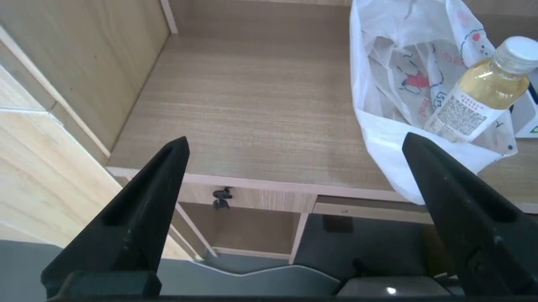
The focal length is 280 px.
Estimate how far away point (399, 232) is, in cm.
108.1
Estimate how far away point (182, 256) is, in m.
0.896
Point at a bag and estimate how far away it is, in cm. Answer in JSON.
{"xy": [419, 40], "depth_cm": 51.7}
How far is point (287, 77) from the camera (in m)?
0.508
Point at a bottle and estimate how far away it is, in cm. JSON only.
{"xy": [492, 85], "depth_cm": 30.3}
